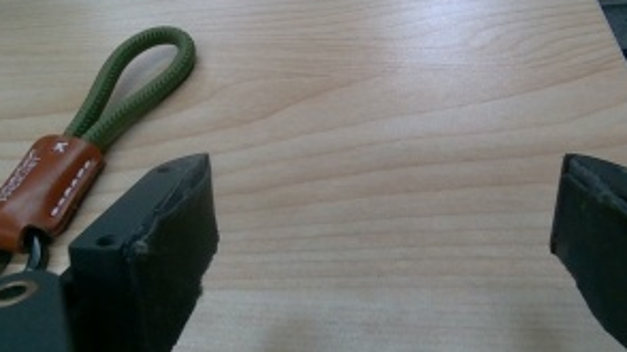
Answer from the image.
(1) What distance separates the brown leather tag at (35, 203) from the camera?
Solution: 14.0 centimetres
